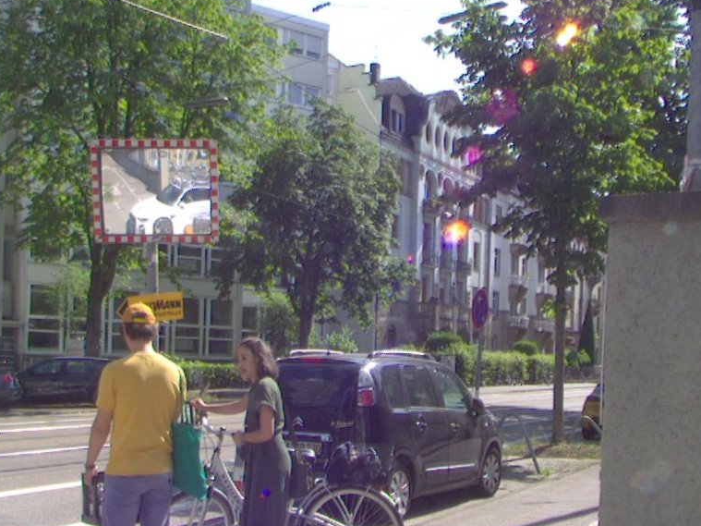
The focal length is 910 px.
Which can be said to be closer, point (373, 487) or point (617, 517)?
point (373, 487)

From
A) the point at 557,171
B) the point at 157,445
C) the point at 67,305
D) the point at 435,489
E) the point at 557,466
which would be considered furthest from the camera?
the point at 67,305

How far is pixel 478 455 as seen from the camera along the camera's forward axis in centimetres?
1062

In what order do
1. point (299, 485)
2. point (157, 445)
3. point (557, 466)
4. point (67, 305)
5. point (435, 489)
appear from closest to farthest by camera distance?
point (157, 445) → point (299, 485) → point (435, 489) → point (557, 466) → point (67, 305)

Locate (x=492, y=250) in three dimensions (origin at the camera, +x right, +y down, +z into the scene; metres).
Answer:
(11.78, -0.83, 76.43)

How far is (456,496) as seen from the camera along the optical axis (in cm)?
1080

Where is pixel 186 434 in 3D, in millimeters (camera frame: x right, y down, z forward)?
(-908, 907, 4912)

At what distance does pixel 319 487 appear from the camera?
5.83m

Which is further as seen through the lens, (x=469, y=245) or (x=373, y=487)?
(x=469, y=245)

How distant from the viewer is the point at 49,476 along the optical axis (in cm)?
1097

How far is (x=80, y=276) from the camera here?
128 feet

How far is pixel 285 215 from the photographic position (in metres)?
36.8

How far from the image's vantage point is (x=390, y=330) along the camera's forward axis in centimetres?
6050

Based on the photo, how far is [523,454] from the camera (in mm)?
15649

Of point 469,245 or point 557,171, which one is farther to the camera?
point 469,245

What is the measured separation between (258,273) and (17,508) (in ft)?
95.0

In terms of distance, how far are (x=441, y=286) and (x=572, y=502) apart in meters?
56.8

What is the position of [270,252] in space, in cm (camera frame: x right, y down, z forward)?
(-370, -39, 4170)

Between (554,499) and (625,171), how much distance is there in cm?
711

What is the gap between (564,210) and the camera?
52.7 feet

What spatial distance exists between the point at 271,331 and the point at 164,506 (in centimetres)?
4273

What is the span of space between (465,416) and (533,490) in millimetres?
1707

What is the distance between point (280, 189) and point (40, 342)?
58.2ft
